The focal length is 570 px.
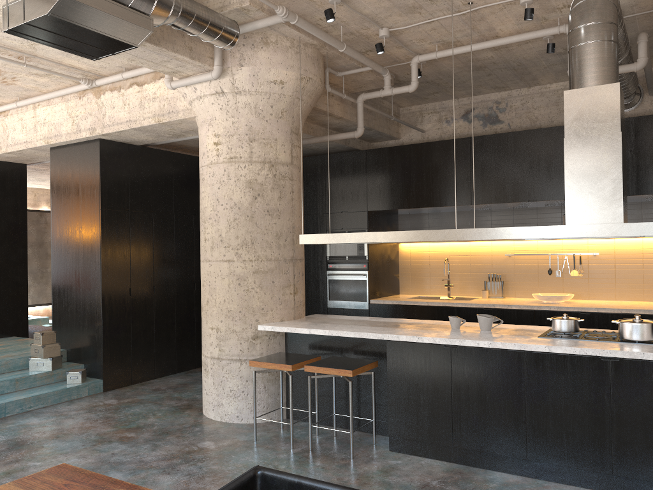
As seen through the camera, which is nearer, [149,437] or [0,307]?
[149,437]

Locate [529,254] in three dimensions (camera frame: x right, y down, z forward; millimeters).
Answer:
(2725, 133, 7586)

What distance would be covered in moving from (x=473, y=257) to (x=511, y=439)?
421cm

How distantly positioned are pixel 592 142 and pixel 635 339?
142 centimetres

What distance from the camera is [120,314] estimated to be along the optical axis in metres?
6.94

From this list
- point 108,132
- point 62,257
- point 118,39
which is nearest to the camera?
point 118,39

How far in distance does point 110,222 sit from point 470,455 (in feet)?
16.0

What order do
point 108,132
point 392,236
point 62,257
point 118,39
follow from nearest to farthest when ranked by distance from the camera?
1. point 118,39
2. point 392,236
3. point 108,132
4. point 62,257

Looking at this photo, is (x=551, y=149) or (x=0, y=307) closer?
(x=551, y=149)

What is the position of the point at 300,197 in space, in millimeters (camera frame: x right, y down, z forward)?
(-266, -489, 5817)

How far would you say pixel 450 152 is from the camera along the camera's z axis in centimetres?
716

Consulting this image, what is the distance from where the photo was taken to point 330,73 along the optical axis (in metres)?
6.47

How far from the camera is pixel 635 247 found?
6963 millimetres

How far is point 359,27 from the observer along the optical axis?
5.49m

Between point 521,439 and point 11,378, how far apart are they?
5.26m

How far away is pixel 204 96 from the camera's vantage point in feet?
17.9

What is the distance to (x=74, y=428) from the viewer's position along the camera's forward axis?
210 inches

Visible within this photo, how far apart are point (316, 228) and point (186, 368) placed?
2677mm

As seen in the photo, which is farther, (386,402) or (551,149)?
(551,149)

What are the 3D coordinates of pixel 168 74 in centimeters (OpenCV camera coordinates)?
(-149, -160, 534)

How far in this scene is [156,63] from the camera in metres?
5.01

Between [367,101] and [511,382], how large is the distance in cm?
477

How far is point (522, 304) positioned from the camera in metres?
6.86
